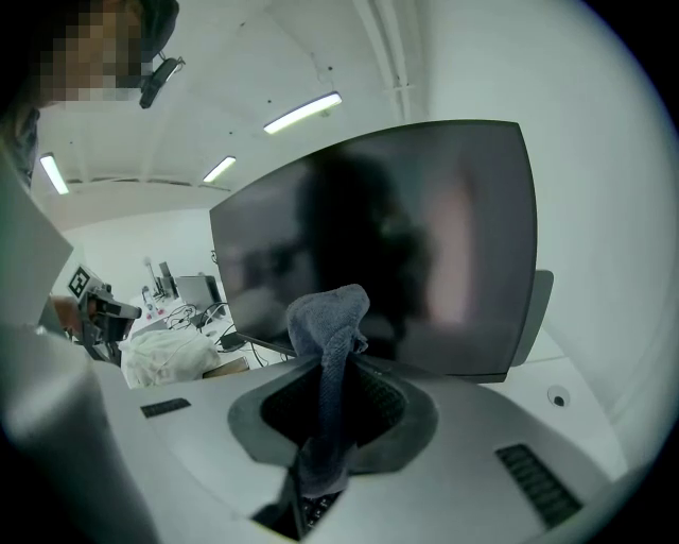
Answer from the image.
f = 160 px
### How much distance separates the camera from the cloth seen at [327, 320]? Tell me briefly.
Roughly 111 mm.

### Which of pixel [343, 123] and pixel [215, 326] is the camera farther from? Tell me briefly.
pixel [343, 123]

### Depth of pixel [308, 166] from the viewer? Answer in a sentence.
I'd estimate 194 mm.

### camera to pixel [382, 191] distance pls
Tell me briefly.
Depth: 167 mm.

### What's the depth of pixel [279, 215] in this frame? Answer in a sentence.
It's 234 mm away.

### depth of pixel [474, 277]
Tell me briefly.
Around 149 mm.

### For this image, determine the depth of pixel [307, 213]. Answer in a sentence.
Pixel [307, 213] sits about 213 mm away.

